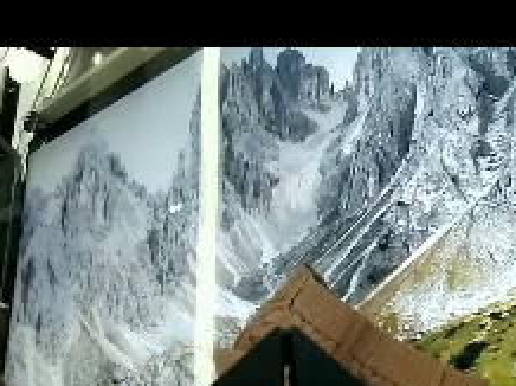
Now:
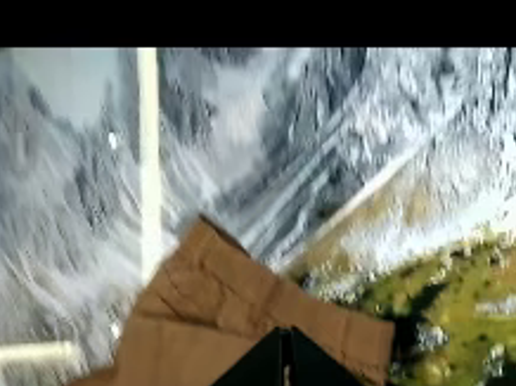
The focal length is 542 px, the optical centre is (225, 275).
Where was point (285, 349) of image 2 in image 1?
on the gripper
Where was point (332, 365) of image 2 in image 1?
on the gripper
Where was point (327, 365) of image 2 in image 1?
on the gripper
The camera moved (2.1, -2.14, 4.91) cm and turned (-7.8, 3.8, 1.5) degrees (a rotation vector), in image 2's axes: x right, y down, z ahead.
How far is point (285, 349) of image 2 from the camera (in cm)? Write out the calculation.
Same point in image 1: it moves with the camera, so can't triangulate
Depth ≈ 14.7 cm
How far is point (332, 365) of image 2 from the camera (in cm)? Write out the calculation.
Same point in image 1: it moves with the camera, so can't triangulate
Depth ≈ 13.3 cm
